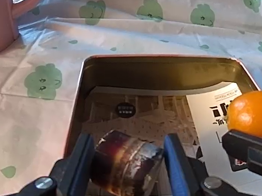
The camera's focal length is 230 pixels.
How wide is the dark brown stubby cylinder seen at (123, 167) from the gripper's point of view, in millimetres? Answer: Around 31 mm.
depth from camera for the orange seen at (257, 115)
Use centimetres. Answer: Around 11.1 cm.
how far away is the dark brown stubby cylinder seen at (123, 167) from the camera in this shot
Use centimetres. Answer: Around 9.9 cm.
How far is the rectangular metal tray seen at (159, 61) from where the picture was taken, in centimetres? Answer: Around 20.6 cm.
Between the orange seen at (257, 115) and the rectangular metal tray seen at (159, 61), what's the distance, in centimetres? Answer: Around 11.0 cm.
